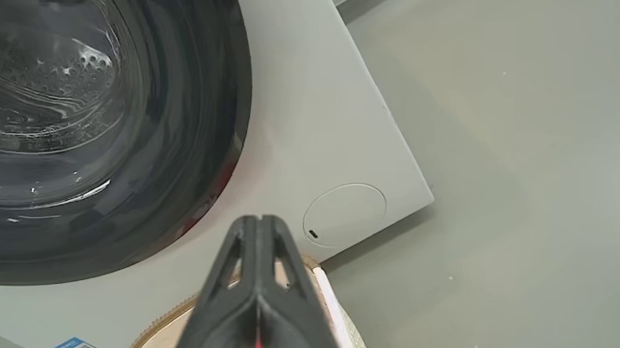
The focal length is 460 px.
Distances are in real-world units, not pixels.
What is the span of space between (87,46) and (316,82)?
0.732 feet

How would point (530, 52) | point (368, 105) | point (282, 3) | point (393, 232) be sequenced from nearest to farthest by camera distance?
point (282, 3), point (368, 105), point (393, 232), point (530, 52)

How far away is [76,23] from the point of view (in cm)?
42.6

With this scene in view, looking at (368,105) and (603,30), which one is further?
(603,30)

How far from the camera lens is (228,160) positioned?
464mm

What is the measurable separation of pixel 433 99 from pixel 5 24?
2.035 feet

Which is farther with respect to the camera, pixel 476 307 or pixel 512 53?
pixel 512 53

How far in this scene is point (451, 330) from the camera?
51.4 cm

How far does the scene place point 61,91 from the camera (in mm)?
469

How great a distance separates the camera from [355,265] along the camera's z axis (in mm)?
647

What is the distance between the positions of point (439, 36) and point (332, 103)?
51.6 centimetres

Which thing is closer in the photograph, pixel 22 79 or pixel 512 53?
pixel 22 79

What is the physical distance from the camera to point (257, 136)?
0.492 meters

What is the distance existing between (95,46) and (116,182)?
0.135m

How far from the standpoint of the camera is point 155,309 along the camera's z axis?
613 mm

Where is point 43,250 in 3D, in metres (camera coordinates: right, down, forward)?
(-0.296, 0.085, 0.489)

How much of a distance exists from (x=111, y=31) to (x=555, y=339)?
515mm

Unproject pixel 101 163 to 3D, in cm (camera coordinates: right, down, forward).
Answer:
(-21.9, -1.1, 47.5)

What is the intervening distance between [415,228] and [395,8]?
0.638 meters

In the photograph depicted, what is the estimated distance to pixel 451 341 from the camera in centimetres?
50.7

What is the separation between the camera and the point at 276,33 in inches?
17.14

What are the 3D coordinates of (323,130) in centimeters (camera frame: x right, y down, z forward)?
(1.5, -4.6, 51.0)

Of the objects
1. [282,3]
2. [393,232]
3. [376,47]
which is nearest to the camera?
[282,3]
